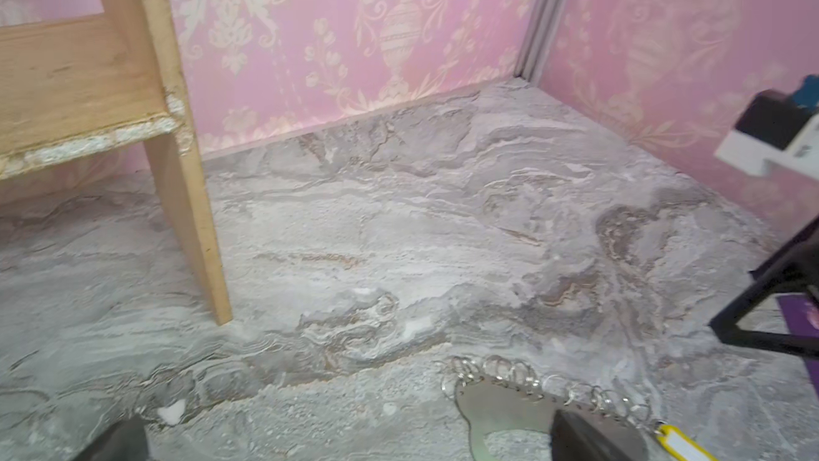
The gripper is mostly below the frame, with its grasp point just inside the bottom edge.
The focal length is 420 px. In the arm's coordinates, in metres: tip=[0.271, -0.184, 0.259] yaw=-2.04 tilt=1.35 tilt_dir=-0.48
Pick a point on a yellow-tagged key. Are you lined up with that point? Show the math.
Yellow-tagged key: at (687, 452)
Spot straight below the gripper: below the picture
Error right in the picture: about 0.292 m
Error up in the picture: about 0.096 m
Picture right, in the arm's axes = (cos(yaw), sin(yaw)) = (cos(-2.04), sin(-2.04)) = (-0.452, -0.892)
Picture up, in the arm's axes = (-sin(yaw), cos(yaw)) = (0.892, -0.452)
Move = error right * picture right + error up * picture up = 0.292 * (-0.452, -0.892) + 0.096 * (0.892, -0.452) = (-0.046, -0.304) m
Target = tip + move = (0.271, -0.184) + (-0.046, -0.304) = (0.225, -0.488) m
Distance to move = sqrt((-0.046)^2 + (-0.304)^2) = 0.307 m
Lined up (within 0.02 m)? 0.307 >= 0.02, so no
